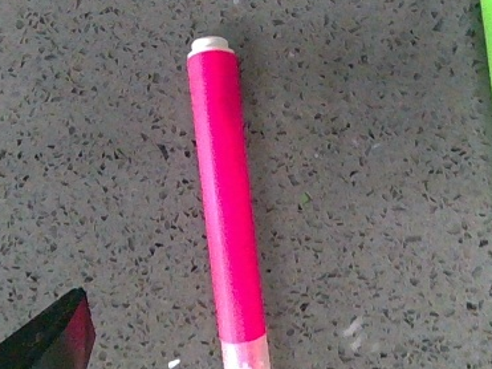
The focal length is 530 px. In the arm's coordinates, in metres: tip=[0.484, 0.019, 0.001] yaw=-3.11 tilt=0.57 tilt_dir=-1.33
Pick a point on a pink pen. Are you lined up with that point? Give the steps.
Pink pen: at (211, 63)
Where the gripper would land: (307, 266)
Error right in the image ~ -0.029 m
Error up in the image ~ 0.063 m
Image right, in the arm's axes = (cos(yaw), sin(yaw)) = (cos(-3.11), sin(-3.11)) = (-1.000, -0.032)
Image up, in the arm's axes = (-sin(yaw), cos(yaw)) = (0.032, -1.000)
Move = error right * image right + error up * image up = -0.029 * (-1.000, -0.032) + 0.063 * (0.032, -1.000) = (0.031, -0.062) m
Target = tip + move = (0.484, 0.019) + (0.031, -0.062) = (0.515, -0.043) m
Length of the move = sqrt(0.031**2 + (-0.062)**2) = 0.069 m
Lined up (within 0.02 m)? 0.069 >= 0.02, so no
